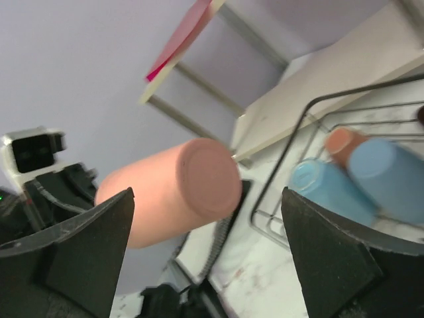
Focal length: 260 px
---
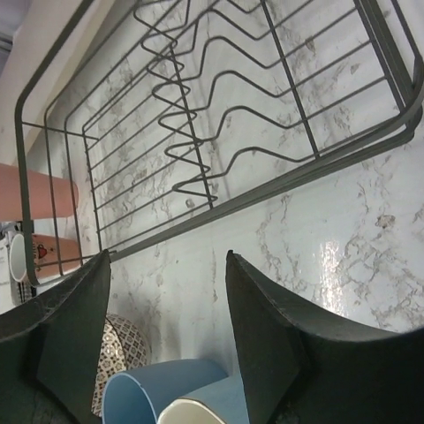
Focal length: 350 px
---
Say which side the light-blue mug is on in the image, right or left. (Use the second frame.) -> left
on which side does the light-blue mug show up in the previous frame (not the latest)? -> right
